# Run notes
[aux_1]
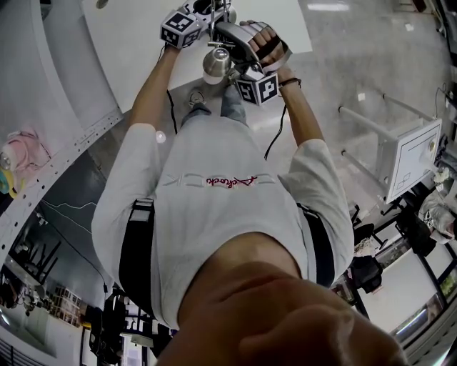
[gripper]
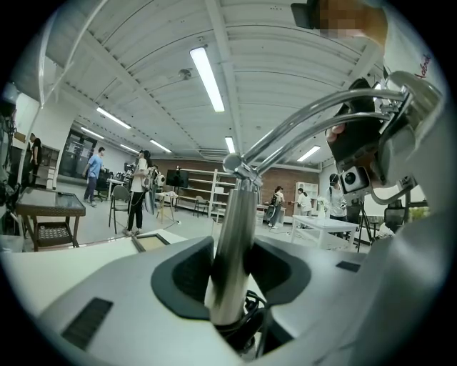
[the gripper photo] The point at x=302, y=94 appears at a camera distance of 1.4 m.
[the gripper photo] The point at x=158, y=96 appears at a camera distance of 1.8 m.
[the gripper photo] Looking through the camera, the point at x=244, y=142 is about 3.7 m away.
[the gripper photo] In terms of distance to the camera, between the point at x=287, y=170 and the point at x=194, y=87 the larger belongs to the point at x=287, y=170.
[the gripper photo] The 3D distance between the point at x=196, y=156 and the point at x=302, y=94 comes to 4.5 m.
